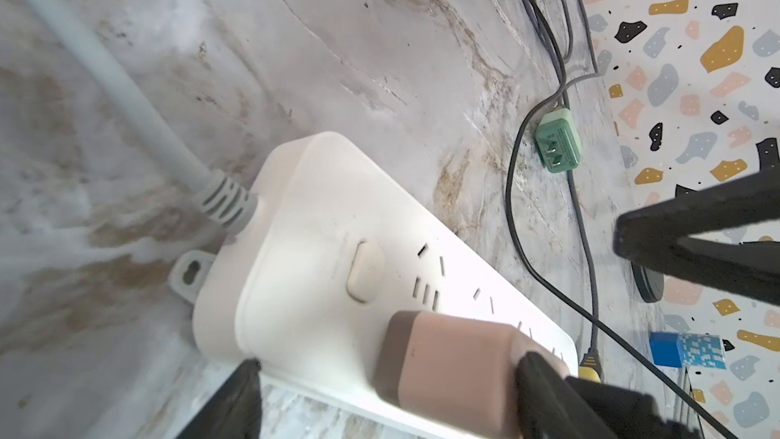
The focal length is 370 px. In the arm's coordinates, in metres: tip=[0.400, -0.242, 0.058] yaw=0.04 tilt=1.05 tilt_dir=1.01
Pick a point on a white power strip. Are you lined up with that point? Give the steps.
White power strip: pixel (276, 311)
Going straight down, the gripper lands at: (346, 368)
Gap right in the image ≈ -0.023 m
Gap up in the image ≈ 0.015 m
Image right, in the arm's axes = (cos(yaw), sin(yaw)) = (cos(0.04), sin(0.04)) = (0.999, 0.040)
Image up, in the arm's axes = (-sin(yaw), cos(yaw)) = (-0.040, 0.999)
Move = gap right × image right + gap up × image up = -0.023 × (0.999, 0.040) + 0.015 × (-0.040, 0.999) = (-0.024, 0.014) m
Target = tip + move = (0.400, -0.242) + (-0.024, 0.014) = (0.376, -0.228) m
Length of the move = √((-0.024)² + 0.014²) = 0.028 m
Lined up (within 0.02 m)? 0.028 ≥ 0.02, so no
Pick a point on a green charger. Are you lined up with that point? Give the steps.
Green charger: pixel (557, 138)
Going straight down, the gripper lands at: (346, 368)
Gap right in the image ≈ 0.233 m
Gap up in the image ≈ 0.138 m
Image right, in the arm's axes = (cos(yaw), sin(yaw)) = (cos(0.04), sin(0.04)) = (0.999, 0.040)
Image up, in the arm's axes = (-sin(yaw), cos(yaw)) = (-0.040, 0.999)
Move = gap right × image right + gap up × image up = 0.233 × (0.999, 0.040) + 0.138 × (-0.040, 0.999) = (0.227, 0.147) m
Target = tip + move = (0.400, -0.242) + (0.227, 0.147) = (0.627, -0.095) m
Length of the move = √(0.227² + 0.147²) = 0.270 m
Lined up (within 0.02 m)? 0.270 ≥ 0.02, so no
